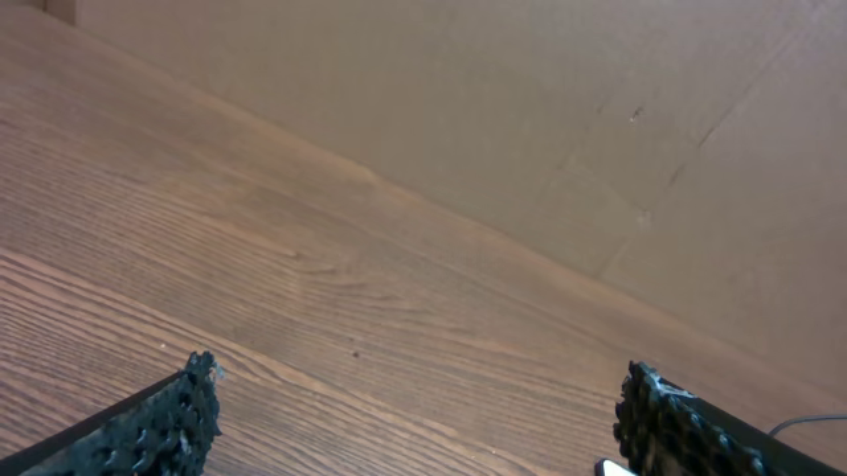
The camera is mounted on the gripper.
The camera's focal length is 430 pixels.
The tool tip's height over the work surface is 7 inches.
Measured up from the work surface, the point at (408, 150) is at 2 inches.
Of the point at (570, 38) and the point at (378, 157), the point at (378, 157) is lower.
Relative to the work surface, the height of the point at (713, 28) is 14 inches.
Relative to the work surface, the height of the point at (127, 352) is 0 inches.
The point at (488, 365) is 0 inches above the work surface.
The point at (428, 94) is 5 inches above the work surface.
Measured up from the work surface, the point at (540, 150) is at 5 inches.
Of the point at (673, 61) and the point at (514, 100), the point at (514, 100) is lower.
